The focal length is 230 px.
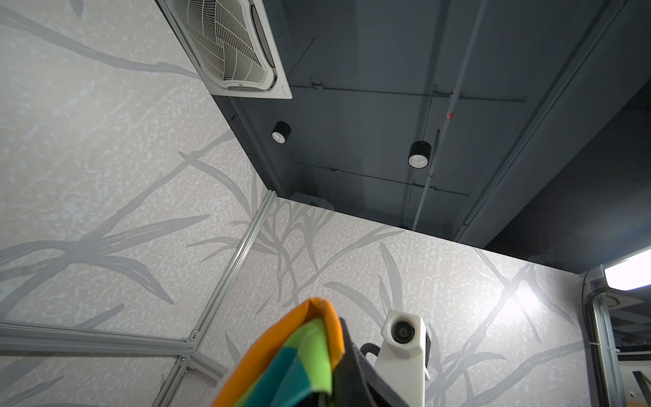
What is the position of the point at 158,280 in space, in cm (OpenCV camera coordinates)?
(-42.5, 18.6, 58.4)

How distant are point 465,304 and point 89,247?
90.7 cm

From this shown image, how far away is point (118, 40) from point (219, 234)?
0.501 metres

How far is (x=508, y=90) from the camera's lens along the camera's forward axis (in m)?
2.059

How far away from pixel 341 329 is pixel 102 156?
56.2cm

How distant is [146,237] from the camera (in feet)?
1.757

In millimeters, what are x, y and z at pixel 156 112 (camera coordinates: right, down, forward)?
(-366, -184, 498)

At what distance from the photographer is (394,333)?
0.213 meters

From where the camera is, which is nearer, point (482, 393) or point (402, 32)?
point (482, 393)

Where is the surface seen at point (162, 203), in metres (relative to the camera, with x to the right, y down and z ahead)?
(-0.393, 0.001, 0.555)

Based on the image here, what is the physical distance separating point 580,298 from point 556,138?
5.828 feet

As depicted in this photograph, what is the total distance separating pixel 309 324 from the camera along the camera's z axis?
80 mm

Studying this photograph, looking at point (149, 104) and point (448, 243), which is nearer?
point (149, 104)

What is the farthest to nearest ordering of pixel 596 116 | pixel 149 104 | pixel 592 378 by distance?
pixel 596 116, pixel 592 378, pixel 149 104

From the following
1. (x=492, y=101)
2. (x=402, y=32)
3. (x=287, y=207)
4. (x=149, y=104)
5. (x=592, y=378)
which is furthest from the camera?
(x=492, y=101)

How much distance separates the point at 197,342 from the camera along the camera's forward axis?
2.307ft

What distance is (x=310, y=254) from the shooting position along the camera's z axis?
81.9cm

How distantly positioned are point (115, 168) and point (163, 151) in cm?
10.0

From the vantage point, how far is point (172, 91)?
51.8 centimetres

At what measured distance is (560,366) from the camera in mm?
560

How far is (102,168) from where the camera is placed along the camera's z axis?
1.419 feet

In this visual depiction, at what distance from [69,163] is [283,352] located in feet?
1.767

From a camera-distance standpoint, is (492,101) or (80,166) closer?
(80,166)
